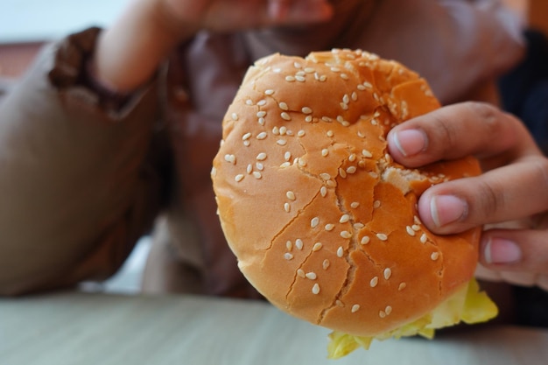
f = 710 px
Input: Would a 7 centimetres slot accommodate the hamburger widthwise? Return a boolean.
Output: false
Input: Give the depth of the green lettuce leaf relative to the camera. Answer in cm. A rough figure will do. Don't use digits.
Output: twenty-four centimetres
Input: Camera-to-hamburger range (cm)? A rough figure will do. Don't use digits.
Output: twenty-three centimetres
